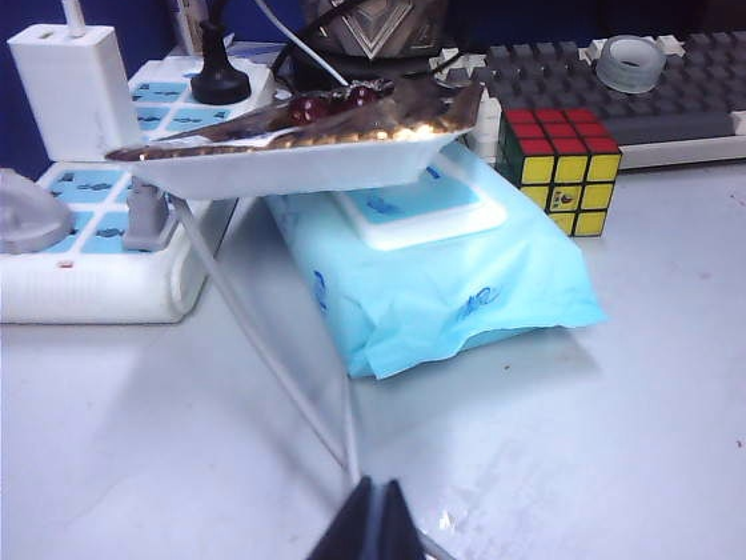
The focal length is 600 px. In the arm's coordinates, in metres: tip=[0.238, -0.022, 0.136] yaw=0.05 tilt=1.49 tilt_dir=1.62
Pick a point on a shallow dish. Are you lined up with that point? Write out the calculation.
Shallow dish: at (299, 140)
Spot straight below the gripper: below the picture
Gap right in the picture ≈ -0.040 m
Gap up in the picture ≈ 0.136 m
Picture right, in the arm's axes = (cos(yaw), sin(yaw)) = (cos(0.05), sin(0.05)) = (0.999, 0.050)
Picture up, in the arm's axes = (-sin(yaw), cos(yaw)) = (-0.050, 0.999)
Move = gap right × picture right + gap up × picture up = -0.040 × (0.999, 0.050) + 0.136 × (-0.050, 0.999) = (-0.047, 0.134) m
Goal = tip + move = (0.238, -0.022) + (-0.047, 0.134) = (0.191, 0.112) m
Distance to move = √((-0.047)² + 0.134²) = 0.142 m
Lined up (within 0.02 m)? 0.142 ≥ 0.02, so no
